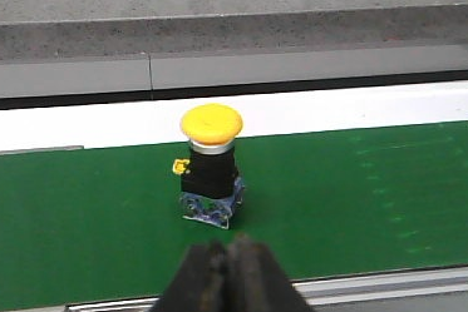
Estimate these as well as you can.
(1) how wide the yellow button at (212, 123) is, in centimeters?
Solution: 3.7 cm
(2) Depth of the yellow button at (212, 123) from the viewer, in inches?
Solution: 14.5 in
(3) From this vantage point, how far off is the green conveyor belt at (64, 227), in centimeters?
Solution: 40.0 cm
